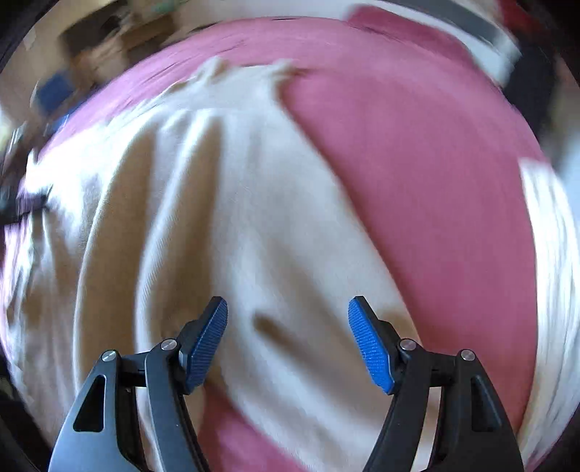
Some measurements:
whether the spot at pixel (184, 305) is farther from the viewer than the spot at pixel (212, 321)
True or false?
True.
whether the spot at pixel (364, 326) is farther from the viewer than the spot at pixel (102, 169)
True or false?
False.
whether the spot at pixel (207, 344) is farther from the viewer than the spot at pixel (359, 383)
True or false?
False.
